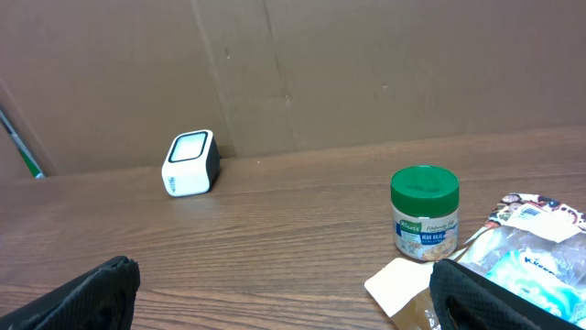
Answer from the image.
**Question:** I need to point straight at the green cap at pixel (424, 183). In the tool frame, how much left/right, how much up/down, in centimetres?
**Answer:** In the tool frame, pointing the fingers straight at the green cap at pixel (424, 183) calls for a shift of 13.4 cm right and 7.1 cm down.

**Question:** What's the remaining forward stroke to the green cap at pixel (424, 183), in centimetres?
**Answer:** Counting only the direction the gripper points, the green cap at pixel (424, 183) is ahead of the jaw tips by 19.3 cm.

